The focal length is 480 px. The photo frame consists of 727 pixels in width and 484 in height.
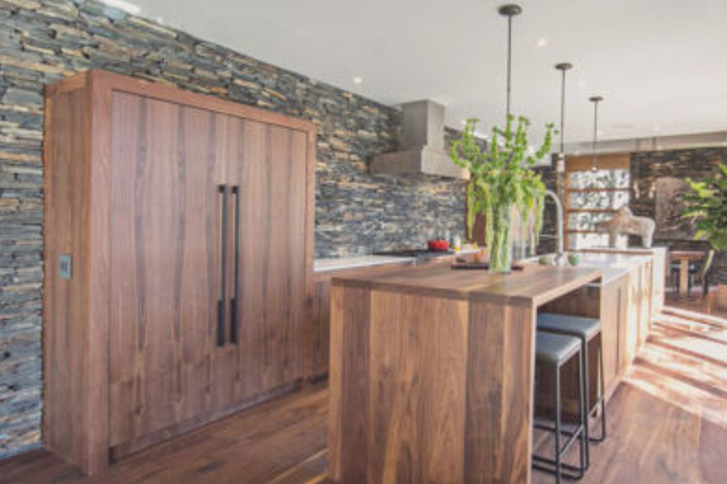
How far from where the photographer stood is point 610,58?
11.7ft

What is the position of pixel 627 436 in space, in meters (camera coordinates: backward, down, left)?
(-2.54, 1.12, -1.52)

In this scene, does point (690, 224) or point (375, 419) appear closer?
point (375, 419)

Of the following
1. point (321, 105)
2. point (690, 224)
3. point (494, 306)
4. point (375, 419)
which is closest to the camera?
point (494, 306)

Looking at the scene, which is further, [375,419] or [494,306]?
[375,419]

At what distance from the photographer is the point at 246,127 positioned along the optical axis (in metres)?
3.09

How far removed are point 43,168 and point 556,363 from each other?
9.18 feet

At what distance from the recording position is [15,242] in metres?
2.76

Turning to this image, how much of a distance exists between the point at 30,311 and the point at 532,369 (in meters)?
2.62

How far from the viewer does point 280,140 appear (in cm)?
327

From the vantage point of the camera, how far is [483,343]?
1744mm

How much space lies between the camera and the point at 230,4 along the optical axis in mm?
3079

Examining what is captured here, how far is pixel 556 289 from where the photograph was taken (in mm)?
1857

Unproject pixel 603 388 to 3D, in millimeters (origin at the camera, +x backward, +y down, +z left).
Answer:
(-2621, 859, -1410)

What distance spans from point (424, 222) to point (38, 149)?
4.03m

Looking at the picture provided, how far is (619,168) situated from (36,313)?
8.73 m

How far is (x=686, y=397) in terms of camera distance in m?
3.05

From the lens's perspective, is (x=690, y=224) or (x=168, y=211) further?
(x=690, y=224)

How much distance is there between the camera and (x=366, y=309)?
208 cm

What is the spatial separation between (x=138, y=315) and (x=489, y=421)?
1.86 metres

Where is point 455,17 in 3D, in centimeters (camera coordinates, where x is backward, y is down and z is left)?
(-305, -144, -61)

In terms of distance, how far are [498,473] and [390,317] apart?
0.73 metres

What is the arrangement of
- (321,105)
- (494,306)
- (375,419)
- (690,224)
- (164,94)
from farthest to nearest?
(690,224) → (321,105) → (164,94) → (375,419) → (494,306)
